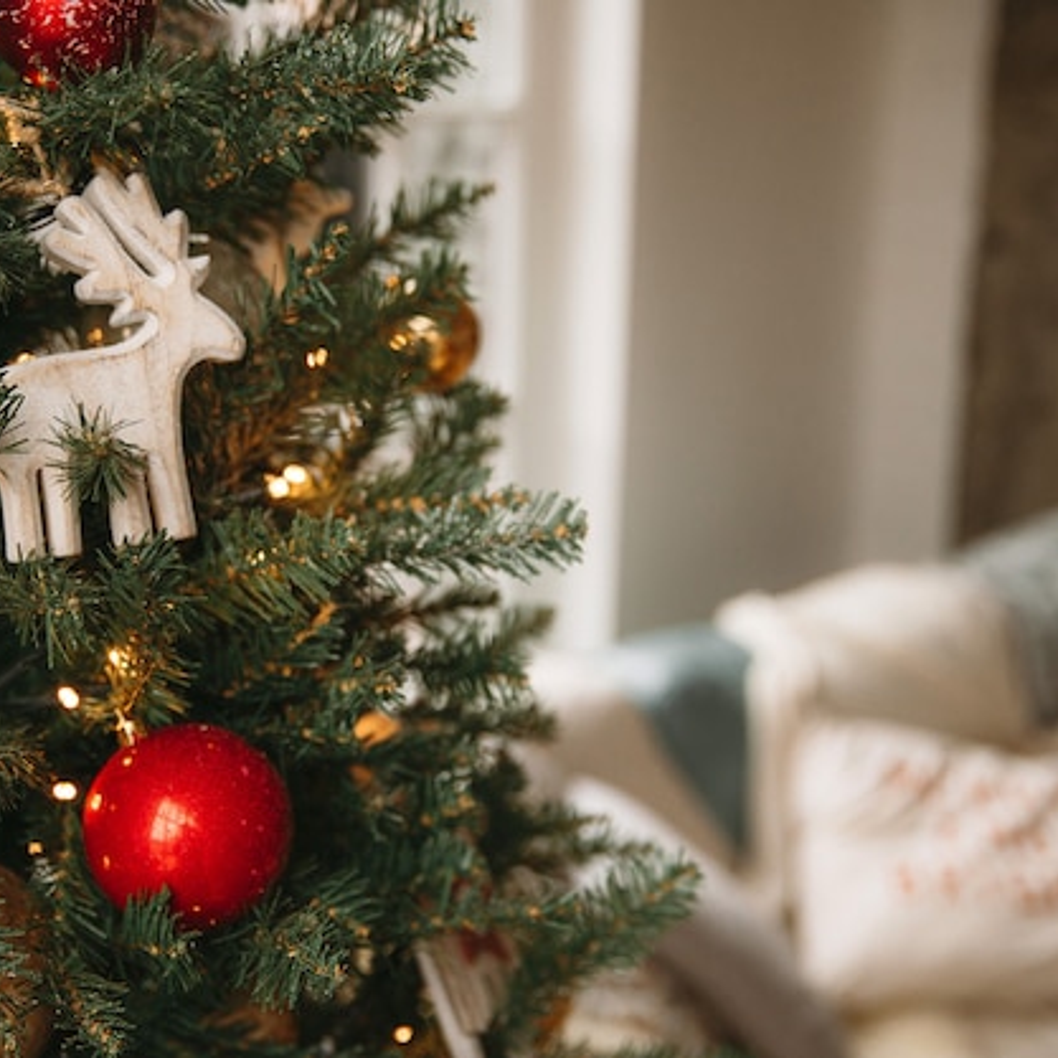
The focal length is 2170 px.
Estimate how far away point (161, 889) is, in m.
0.608
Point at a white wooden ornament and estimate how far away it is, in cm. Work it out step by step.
Location: (117, 371)
Edges: (72, 554), (143, 178)
Span in the image = sqrt((143 - 72)^2 + (554 - 178)^2) = 383 px
Physical span ≈ 10.8 cm
Depth = focal length * physical span / span in the image = 2170 * 10.8 / 383 = 61.2 cm
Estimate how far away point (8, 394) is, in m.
0.598
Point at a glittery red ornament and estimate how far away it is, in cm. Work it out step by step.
Location: (189, 823)
Edges: (84, 810), (290, 835)
Span in the image = sqrt((290 - 84)^2 + (835 - 810)^2) = 208 px
Physical span ≈ 5.9 cm
Depth = focal length * physical span / span in the image = 2170 * 5.9 / 208 = 61.6 cm
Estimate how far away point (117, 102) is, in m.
0.592
